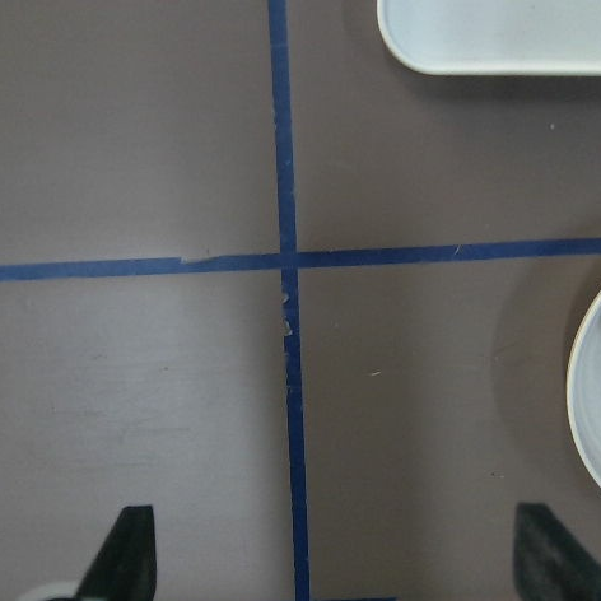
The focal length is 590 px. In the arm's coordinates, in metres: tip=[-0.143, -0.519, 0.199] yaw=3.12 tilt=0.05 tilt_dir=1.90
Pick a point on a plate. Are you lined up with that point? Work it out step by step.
Plate: pixel (592, 408)
Going straight down, the gripper lands at: (299, 346)
Gap right in the image ≈ 0.181 m
Gap up in the image ≈ -0.041 m
Image right, in the arm's axes = (cos(yaw), sin(yaw)) = (cos(3.12), sin(3.12)) = (-1.000, 0.022)
Image up, in the arm's axes = (-sin(yaw), cos(yaw)) = (-0.022, -1.000)
Move = gap right × image right + gap up × image up = 0.181 × (-1.000, 0.022) + (-0.041) × (-0.022, -1.000) = (-0.180, 0.045) m
Goal = tip + move = (-0.143, -0.519) + (-0.180, 0.045) = (-0.323, -0.474) m
Distance to move = √((-0.180)² + 0.045²) = 0.186 m
Lined up (within 0.02 m)? 0.186 ≥ 0.02, so no
